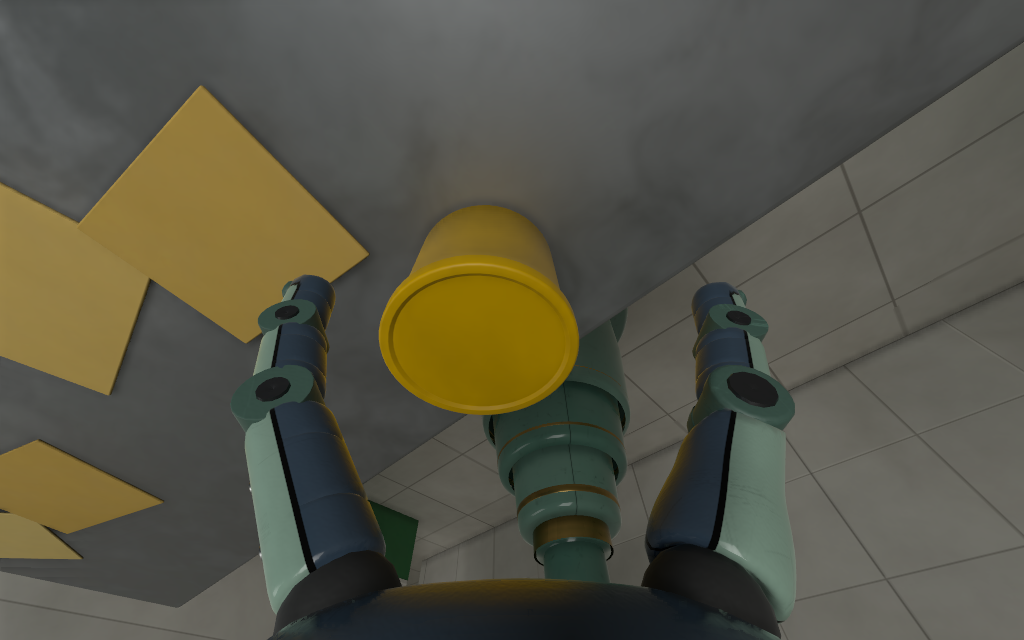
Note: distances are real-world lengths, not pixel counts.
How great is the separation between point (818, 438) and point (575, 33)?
62.33 inches

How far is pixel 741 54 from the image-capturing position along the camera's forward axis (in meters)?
0.191

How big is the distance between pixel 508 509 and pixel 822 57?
2.102 metres

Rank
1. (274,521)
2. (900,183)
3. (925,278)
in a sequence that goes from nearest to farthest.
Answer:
(274,521), (900,183), (925,278)

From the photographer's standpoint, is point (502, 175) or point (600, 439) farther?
point (600, 439)

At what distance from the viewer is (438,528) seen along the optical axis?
2066mm

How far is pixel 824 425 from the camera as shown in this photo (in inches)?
50.04

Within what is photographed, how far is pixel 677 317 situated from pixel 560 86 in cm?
112.9

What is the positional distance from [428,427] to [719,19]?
0.373 meters

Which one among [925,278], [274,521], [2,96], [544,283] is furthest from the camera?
[925,278]

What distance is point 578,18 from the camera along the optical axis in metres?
0.182

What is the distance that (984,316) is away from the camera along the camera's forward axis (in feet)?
3.762

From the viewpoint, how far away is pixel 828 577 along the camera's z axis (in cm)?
105.4

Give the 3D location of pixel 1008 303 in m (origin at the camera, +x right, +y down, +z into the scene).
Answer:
(1.523, -0.051, 1.126)

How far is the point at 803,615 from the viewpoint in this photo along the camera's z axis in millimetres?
1045

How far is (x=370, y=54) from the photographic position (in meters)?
0.189

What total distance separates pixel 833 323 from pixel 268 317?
1603 mm

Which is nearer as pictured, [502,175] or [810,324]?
[502,175]

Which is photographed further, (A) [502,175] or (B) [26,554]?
(B) [26,554]

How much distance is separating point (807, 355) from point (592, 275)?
144.5 cm

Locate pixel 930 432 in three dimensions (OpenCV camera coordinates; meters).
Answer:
(1.233, 0.331, 1.081)

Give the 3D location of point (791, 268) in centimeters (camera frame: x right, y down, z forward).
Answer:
(83.2, -15.3, 109.3)

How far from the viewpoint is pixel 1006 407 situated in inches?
39.65
